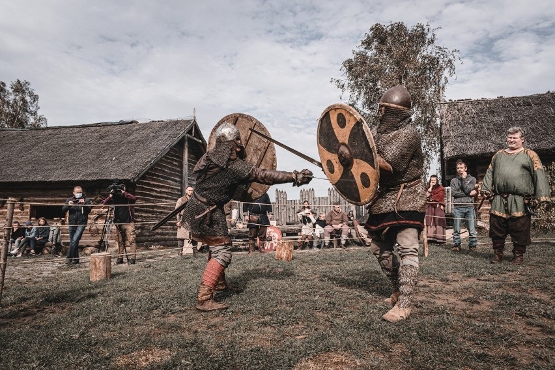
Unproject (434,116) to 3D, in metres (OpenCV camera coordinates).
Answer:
(7.91, -3.44, 18.44)

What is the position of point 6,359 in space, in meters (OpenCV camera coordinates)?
(-1.82, 1.17, 2.44)

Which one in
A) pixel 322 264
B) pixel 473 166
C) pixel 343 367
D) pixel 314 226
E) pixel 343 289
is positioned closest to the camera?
pixel 343 367

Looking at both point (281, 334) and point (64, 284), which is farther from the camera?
point (64, 284)

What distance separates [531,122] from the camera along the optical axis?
12.8 metres

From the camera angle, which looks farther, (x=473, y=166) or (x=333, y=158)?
(x=473, y=166)

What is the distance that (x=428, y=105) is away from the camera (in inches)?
730

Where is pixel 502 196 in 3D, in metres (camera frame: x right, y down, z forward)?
(3.36, 0.17, 5.45)

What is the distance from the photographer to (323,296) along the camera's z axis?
387 centimetres

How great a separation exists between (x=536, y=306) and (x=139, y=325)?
347 centimetres

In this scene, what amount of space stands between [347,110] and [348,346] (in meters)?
1.84

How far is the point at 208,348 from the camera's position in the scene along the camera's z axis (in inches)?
99.2

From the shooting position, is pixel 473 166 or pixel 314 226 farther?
pixel 473 166

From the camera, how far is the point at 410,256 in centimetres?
316

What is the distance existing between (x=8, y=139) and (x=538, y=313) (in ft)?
62.6

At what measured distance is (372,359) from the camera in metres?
2.26

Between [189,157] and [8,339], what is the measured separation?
13244 mm

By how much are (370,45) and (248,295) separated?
1901 cm

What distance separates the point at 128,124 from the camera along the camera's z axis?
51.8 ft

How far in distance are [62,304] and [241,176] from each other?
248 centimetres

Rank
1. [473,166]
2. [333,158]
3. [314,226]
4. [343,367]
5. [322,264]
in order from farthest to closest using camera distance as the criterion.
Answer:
1. [473,166]
2. [314,226]
3. [322,264]
4. [333,158]
5. [343,367]

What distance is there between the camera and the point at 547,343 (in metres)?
2.44

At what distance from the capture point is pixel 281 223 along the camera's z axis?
1570 cm
